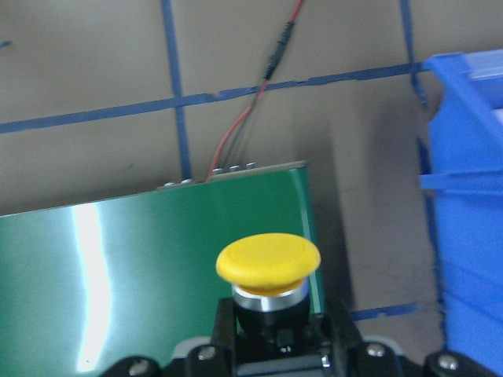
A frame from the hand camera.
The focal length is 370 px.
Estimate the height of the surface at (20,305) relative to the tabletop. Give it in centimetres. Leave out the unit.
6.9
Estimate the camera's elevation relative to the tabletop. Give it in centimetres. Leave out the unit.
36.8
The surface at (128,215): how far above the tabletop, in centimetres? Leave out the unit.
6.9
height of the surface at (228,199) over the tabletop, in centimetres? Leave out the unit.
6.9
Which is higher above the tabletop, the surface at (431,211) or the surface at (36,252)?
surface at (36,252)
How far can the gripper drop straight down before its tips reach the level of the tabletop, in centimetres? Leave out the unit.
20.9
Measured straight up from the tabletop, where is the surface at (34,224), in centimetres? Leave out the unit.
6.9
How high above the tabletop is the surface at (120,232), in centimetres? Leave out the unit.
6.9
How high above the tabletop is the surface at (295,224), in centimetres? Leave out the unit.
6.9
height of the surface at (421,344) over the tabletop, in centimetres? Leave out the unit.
0.0
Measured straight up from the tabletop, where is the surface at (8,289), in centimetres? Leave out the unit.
6.9
